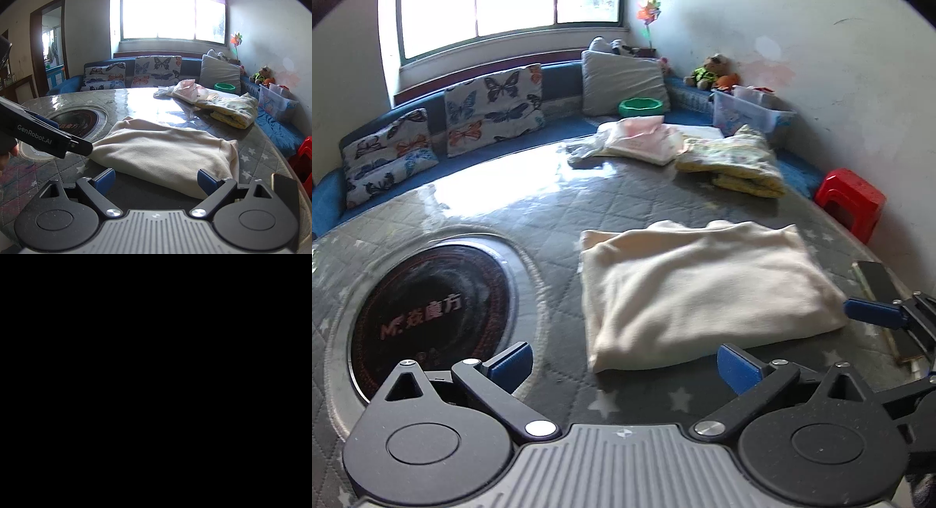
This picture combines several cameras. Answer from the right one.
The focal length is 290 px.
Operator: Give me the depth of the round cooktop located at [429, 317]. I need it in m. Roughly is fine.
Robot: 0.26 meters.
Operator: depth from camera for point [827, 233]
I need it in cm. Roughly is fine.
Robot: 37 centimeters.
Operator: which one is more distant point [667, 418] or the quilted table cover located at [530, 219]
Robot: The quilted table cover located at [530, 219].
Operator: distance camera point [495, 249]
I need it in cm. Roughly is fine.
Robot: 33 centimeters.
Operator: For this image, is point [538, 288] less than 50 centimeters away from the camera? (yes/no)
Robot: Yes.
